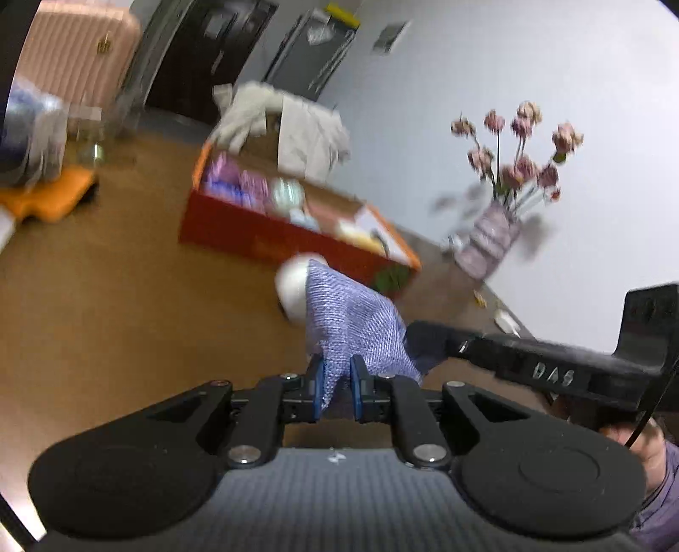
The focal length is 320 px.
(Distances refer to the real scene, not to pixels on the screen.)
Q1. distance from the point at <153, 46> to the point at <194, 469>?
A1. 437.2 centimetres

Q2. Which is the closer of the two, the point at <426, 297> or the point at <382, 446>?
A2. the point at <382, 446>

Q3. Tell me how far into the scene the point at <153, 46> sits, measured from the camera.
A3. 250.2 centimetres

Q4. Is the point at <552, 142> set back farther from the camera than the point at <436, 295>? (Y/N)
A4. Y

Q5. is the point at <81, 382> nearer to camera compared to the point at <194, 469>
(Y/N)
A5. N

